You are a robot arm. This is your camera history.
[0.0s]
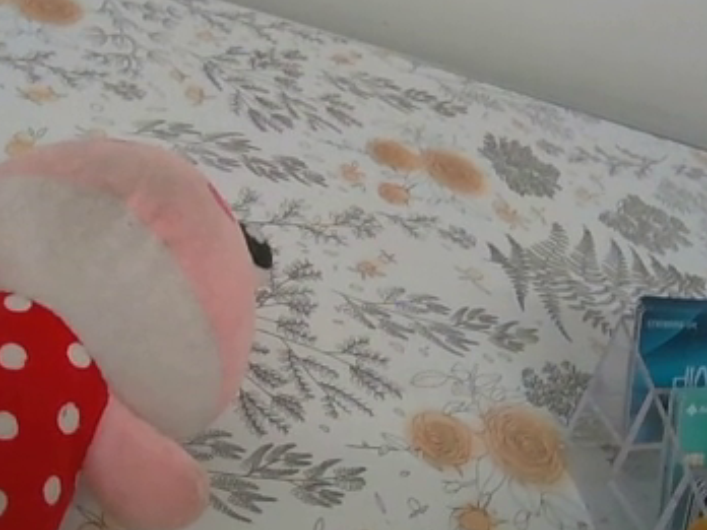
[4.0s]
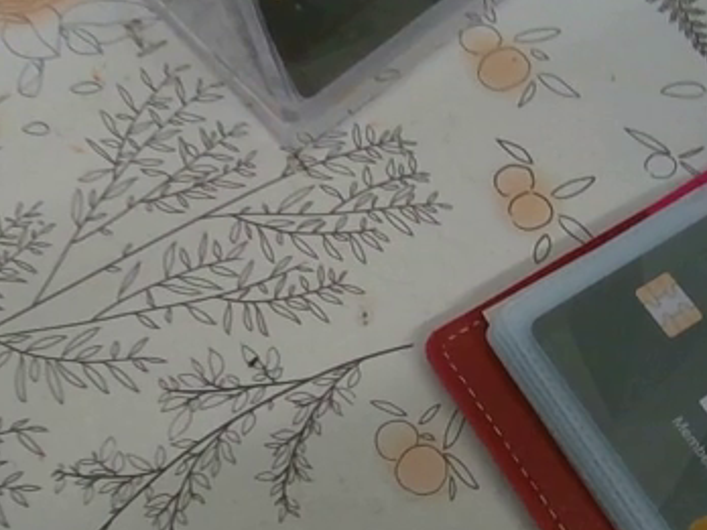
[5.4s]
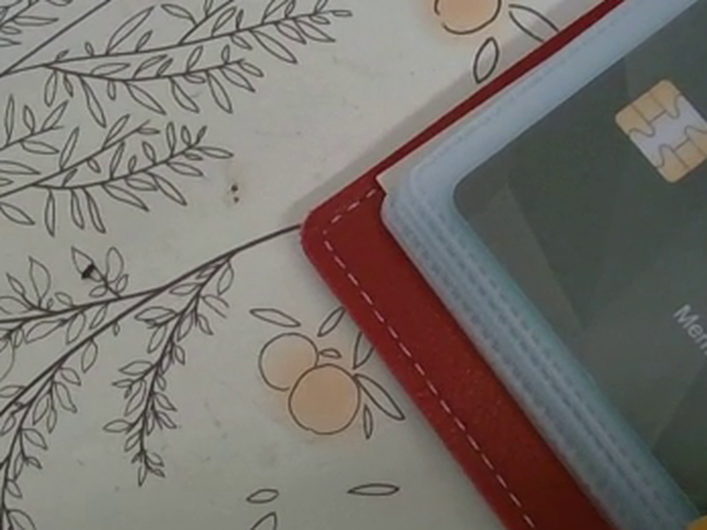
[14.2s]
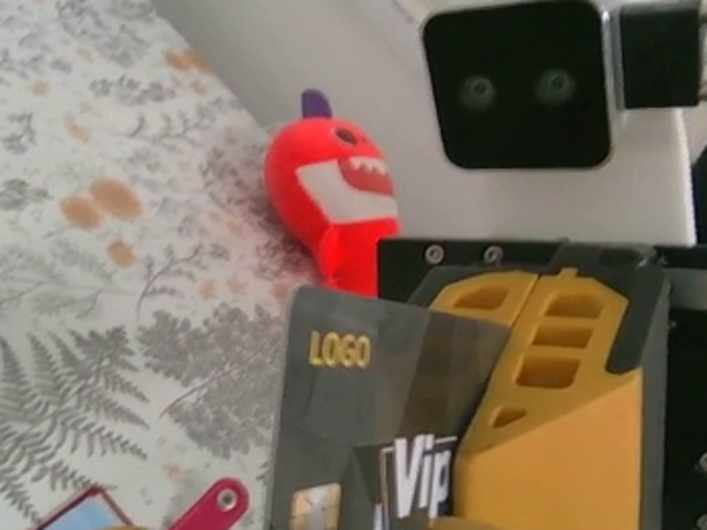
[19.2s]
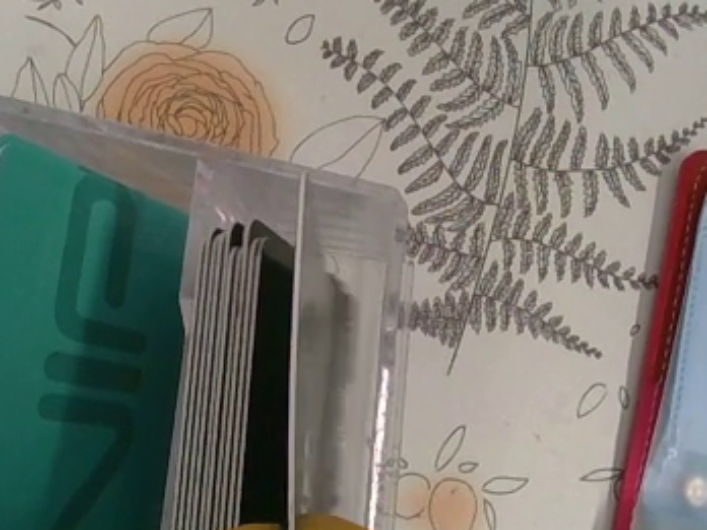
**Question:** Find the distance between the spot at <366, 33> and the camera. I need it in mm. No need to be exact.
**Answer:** 186 mm

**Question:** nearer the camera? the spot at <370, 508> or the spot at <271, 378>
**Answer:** the spot at <271, 378>

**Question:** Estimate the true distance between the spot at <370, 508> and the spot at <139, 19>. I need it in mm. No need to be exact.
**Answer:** 115 mm

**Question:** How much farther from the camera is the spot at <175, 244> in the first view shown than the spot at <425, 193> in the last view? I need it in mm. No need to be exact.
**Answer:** 63 mm

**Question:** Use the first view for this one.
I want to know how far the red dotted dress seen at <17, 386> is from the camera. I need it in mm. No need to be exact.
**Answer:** 209 mm

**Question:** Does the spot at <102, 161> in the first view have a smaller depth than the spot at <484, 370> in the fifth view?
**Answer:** no

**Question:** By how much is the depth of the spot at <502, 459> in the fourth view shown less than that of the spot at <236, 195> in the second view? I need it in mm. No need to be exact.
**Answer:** 48 mm

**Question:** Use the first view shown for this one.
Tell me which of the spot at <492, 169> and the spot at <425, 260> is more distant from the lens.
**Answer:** the spot at <492, 169>

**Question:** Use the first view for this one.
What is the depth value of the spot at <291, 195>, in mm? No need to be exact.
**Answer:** 421 mm

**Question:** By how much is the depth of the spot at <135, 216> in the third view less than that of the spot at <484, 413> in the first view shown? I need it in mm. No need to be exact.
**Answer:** 245 mm

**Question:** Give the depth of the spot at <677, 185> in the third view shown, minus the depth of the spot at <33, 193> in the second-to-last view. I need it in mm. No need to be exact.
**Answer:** -390 mm

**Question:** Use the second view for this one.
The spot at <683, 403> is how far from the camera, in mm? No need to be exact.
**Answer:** 155 mm

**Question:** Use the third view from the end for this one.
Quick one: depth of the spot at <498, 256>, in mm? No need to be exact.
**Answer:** 105 mm

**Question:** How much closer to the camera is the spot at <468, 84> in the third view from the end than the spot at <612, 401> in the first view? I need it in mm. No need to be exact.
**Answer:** 225 mm

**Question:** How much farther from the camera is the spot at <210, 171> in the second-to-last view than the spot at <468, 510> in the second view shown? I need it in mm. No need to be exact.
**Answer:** 504 mm

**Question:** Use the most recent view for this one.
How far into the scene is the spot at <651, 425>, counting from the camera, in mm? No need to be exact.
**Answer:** 186 mm

